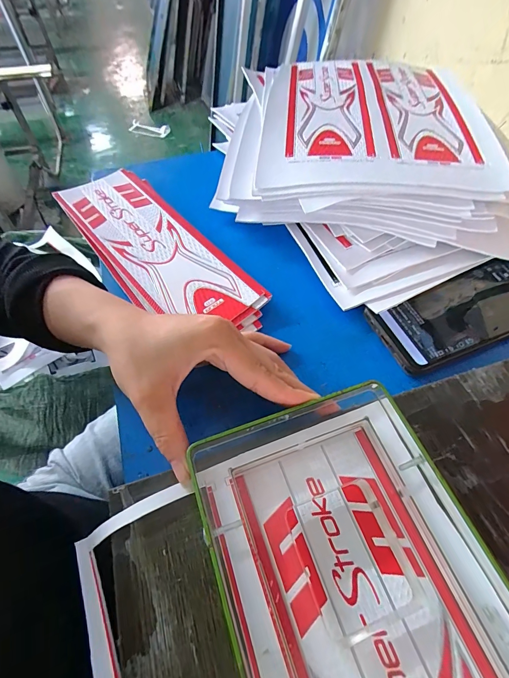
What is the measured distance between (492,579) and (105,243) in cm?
39.3

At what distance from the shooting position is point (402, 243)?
330 millimetres

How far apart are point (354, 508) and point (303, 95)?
0.466m

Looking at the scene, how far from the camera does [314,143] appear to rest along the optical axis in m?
0.354

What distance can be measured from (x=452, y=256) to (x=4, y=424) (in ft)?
2.457

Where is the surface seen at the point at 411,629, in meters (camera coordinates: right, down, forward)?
(0.079, 0.145, 0.167)

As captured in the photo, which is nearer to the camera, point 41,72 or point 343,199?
point 343,199

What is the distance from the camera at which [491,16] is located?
84.6cm

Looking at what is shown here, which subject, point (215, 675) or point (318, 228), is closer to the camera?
point (215, 675)

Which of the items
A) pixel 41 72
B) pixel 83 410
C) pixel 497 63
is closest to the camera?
pixel 83 410

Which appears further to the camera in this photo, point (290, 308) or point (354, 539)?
point (290, 308)

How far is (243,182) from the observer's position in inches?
13.30

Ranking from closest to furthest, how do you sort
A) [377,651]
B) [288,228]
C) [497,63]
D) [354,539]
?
[377,651]
[354,539]
[288,228]
[497,63]

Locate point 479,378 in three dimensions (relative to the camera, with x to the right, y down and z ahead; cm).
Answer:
(17.1, 3.0, 25.4)

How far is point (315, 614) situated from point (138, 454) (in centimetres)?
14.7

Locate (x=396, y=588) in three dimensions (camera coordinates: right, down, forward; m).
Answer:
(0.077, 0.135, 0.180)

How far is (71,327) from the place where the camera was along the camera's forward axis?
0.247 m

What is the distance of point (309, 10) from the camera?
4.074 ft

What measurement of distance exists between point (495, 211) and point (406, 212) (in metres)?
0.082

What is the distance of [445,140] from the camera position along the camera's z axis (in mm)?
357

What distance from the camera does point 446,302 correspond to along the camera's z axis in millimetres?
307

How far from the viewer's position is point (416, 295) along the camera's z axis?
1.006 feet

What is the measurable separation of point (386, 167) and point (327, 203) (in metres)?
0.073
